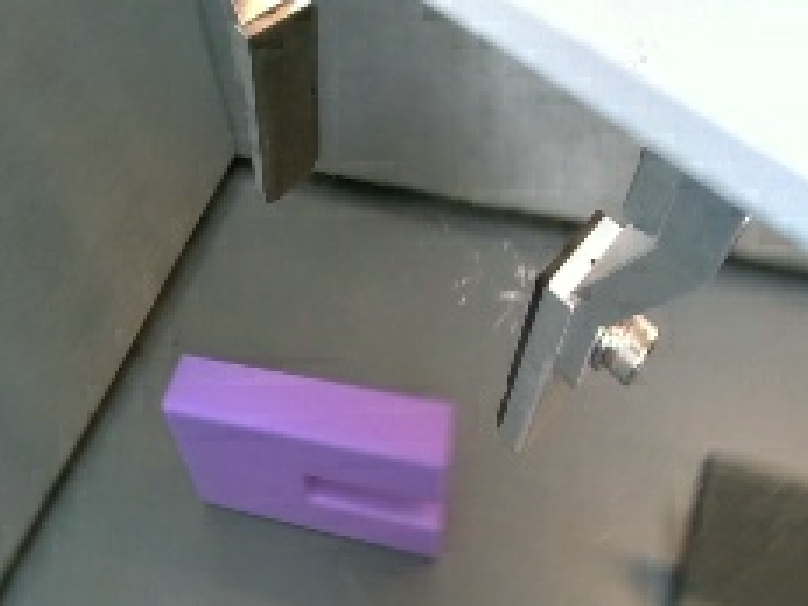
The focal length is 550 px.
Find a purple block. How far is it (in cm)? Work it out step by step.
Position in the image: (351, 460)
Edge pixels: (173, 431), (445, 480)
Size in pixels = √((445 − 173)² + (480 − 431)²) = 276 px
Physical size ≈ 9.9 cm
Distance from the camera = focal length × physical size / size in pixels = 550 × 9.9 / 276 = 19.7 cm
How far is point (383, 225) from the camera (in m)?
0.311
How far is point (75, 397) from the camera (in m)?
0.245
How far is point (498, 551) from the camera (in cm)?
21.6
